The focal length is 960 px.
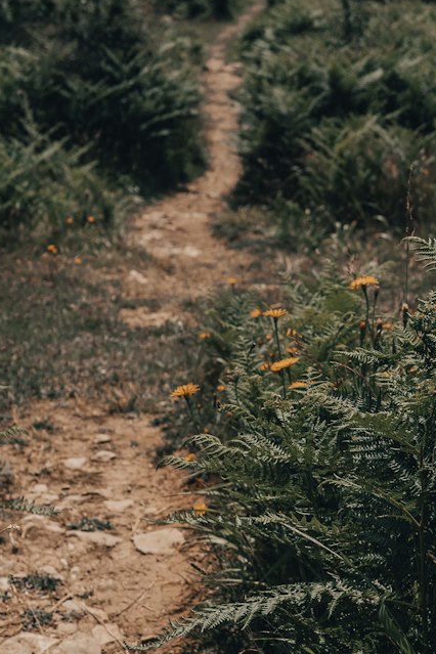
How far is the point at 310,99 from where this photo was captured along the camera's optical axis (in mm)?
10303

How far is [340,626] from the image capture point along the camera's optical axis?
2.57 metres

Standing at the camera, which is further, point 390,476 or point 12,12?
point 12,12

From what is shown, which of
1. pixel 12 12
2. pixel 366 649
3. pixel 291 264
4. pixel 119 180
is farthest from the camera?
pixel 12 12

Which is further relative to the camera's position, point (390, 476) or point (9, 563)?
point (9, 563)

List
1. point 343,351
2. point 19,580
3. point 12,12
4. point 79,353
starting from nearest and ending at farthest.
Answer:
point 343,351 < point 19,580 < point 79,353 < point 12,12

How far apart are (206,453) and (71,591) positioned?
82 cm

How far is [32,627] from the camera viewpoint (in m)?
3.55

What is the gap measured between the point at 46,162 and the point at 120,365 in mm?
4216

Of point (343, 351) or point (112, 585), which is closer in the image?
point (343, 351)

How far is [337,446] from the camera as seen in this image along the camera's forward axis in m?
3.02

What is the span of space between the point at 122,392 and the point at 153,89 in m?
6.29

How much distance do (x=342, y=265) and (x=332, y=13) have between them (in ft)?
29.1

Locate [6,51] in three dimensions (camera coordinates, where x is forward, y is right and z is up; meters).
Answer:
(11.60, -2.58, 3.35)

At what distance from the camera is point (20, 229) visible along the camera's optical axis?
796 centimetres

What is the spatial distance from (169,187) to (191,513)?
6994 millimetres

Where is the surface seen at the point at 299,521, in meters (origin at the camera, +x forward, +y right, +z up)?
(2.98, 0.25, -0.60)

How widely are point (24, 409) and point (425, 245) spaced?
309 centimetres

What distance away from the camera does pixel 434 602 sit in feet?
7.76

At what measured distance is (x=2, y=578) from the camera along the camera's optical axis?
3.80m

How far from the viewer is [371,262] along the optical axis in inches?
257

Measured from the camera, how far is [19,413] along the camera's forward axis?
5.14 m

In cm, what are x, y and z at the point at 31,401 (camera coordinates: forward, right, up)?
(528, -103, -41)
